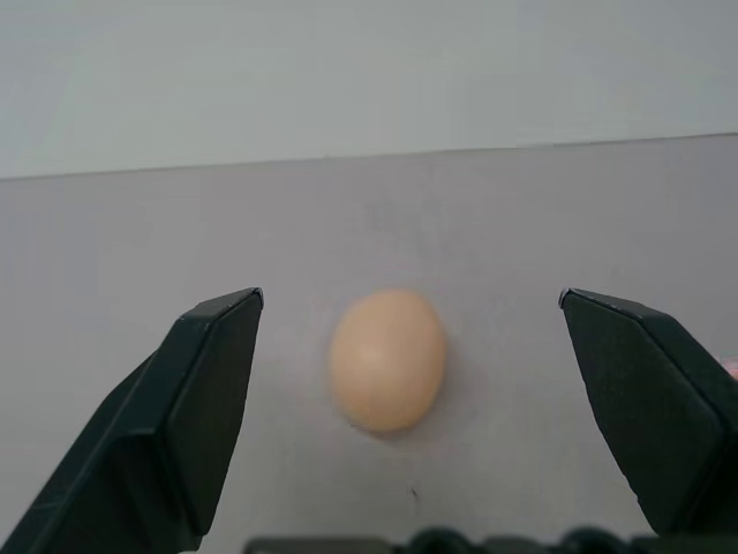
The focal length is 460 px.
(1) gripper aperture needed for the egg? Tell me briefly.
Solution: Close to 4 cm.
